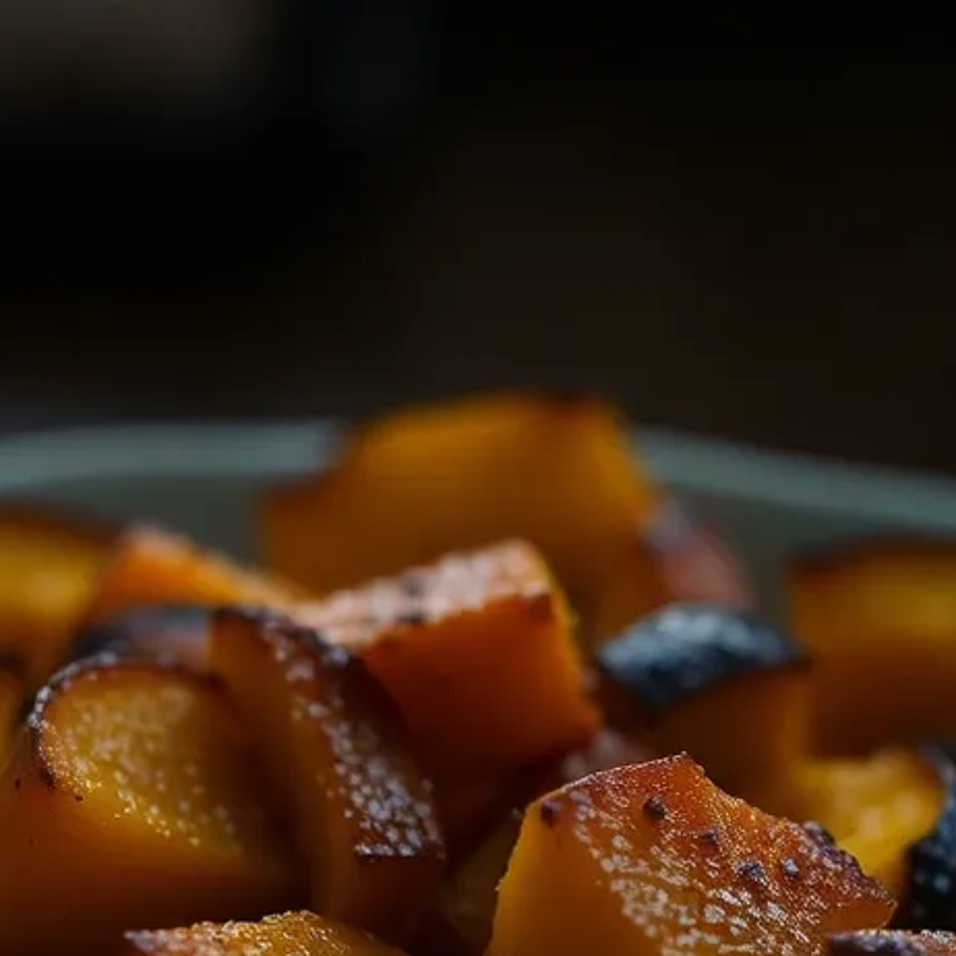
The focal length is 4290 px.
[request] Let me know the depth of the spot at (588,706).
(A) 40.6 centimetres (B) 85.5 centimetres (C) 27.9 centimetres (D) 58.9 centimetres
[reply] A
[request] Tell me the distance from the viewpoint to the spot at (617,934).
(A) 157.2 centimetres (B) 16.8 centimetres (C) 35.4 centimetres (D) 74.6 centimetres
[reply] C
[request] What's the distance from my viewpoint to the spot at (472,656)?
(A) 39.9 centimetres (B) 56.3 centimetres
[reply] A
